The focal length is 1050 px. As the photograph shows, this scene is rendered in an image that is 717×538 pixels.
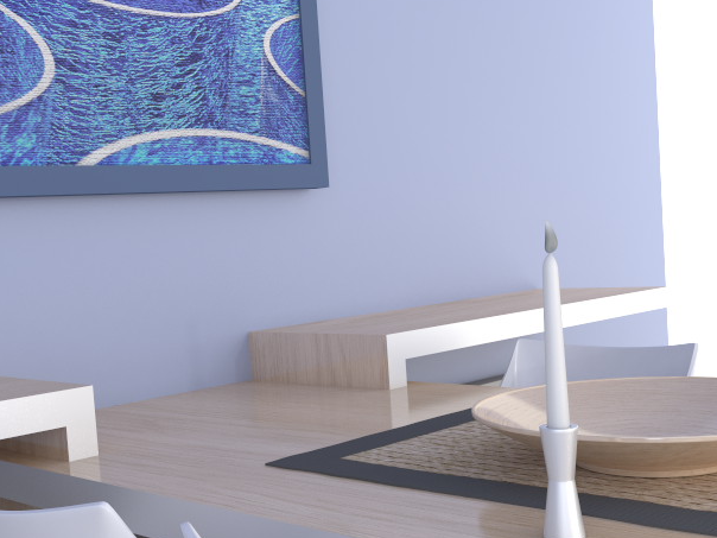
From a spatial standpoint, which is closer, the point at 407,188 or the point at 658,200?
the point at 407,188

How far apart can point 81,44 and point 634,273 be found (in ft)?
8.22

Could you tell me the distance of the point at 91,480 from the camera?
1578 mm

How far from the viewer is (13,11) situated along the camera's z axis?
2111 mm

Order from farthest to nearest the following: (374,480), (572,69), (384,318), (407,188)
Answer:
1. (572,69)
2. (407,188)
3. (384,318)
4. (374,480)

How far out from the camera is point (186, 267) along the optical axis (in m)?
2.51

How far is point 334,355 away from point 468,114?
1.19 meters

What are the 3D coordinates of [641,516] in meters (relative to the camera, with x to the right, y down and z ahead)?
(0.32, 0.28, 1.23)

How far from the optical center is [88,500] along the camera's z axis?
1589 millimetres

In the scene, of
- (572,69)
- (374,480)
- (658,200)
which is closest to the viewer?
(374,480)

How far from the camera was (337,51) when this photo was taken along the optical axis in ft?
9.56

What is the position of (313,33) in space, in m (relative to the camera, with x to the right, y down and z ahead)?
(-0.12, -0.61, 2.74)

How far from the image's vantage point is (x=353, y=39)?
2.96m

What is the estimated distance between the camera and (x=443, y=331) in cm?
248

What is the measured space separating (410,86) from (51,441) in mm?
1739

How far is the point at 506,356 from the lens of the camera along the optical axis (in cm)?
346

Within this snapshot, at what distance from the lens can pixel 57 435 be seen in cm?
175

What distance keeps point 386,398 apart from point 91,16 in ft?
3.39

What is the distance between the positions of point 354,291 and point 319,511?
1625mm

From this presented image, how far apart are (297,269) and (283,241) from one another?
86 millimetres

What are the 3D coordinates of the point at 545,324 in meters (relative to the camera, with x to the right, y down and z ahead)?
(0.20, 0.06, 1.16)

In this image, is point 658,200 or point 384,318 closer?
point 384,318

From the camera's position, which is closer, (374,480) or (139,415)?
(374,480)
